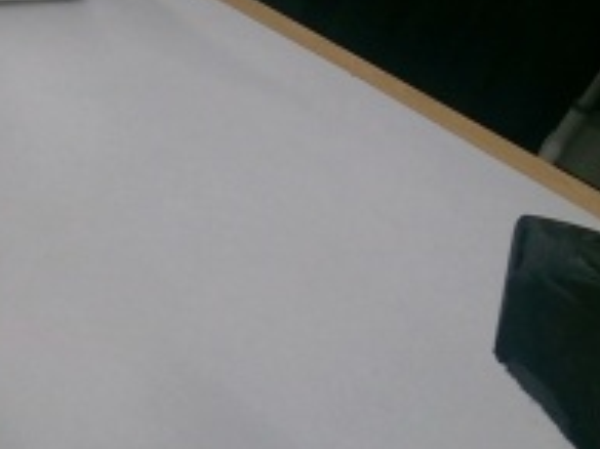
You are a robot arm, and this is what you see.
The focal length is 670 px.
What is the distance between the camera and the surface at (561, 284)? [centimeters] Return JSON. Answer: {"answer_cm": 9.3}
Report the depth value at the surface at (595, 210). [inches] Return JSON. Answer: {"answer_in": 18.8}
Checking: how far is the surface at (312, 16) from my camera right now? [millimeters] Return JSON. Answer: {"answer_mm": 1631}
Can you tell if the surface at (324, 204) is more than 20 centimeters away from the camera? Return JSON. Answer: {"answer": true}
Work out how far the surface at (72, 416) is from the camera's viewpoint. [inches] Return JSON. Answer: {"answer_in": 7.1}
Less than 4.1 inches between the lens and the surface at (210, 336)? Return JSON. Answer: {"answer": false}
